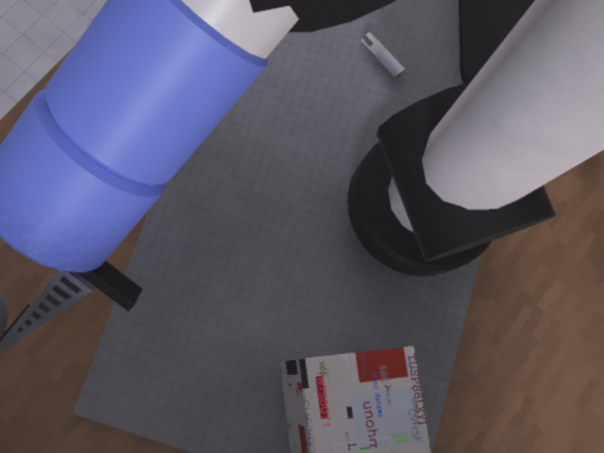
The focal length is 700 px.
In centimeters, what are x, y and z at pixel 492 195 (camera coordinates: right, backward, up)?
(10.7, -40.6, 1.7)

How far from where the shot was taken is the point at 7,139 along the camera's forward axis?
12.51 inches

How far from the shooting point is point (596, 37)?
23.8cm

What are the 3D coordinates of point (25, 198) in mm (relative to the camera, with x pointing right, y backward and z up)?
(-125, -307, 13)

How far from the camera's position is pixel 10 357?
1.641ft

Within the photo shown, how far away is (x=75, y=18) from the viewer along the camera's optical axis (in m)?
1.200

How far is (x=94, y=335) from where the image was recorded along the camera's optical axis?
0.514 meters

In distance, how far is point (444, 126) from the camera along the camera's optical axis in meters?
0.409

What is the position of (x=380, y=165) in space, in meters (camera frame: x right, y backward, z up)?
(0.060, -0.544, 0.047)

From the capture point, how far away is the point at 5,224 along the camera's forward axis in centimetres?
31.2

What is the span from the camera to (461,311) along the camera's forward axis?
56.7 cm

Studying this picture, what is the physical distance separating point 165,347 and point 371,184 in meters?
0.199

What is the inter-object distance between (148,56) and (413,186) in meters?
0.234

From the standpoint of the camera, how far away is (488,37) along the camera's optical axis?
0.614m
